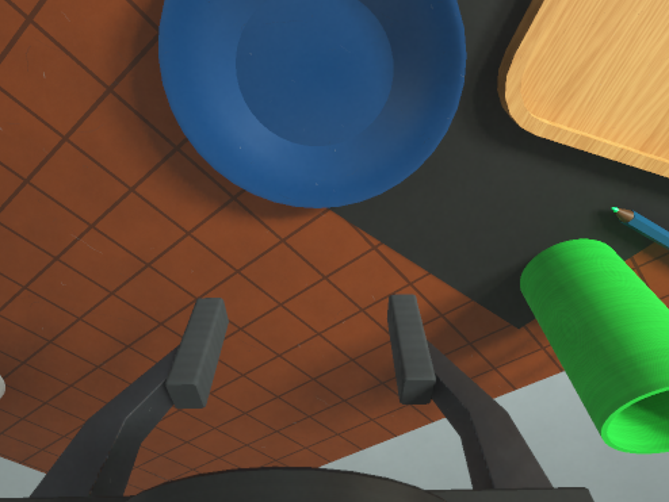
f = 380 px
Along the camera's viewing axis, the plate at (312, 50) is 198 millimetres out.
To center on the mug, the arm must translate right.
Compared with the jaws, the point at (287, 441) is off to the left.
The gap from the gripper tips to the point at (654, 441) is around 236 millimetres.
